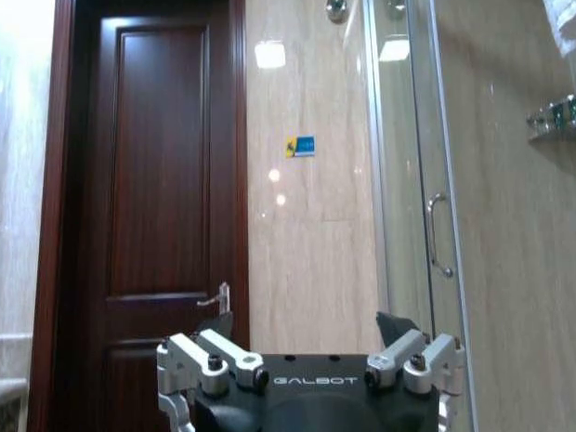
### From the camera's point of view, is pixel (284,167) more than 3 meters away?
no

### I want to know how far pixel (391,305) is from the camera. Answer in a sentence.
Pixel (391,305) has a depth from the camera of 1.068 meters.

### Report the point-to-point distance between pixel (114,357) and pixel (527,106). Answer in a sentence.
The Euclidean distance from pixel (114,357) to pixel (527,106) measures 1.779 meters.

### How far does the camera sit from pixel (382,258)? Answer in a sentence.
Pixel (382,258) is at a depth of 1.122 meters.

### Pixel (114,357) is less than 2 meters from camera, true?
yes

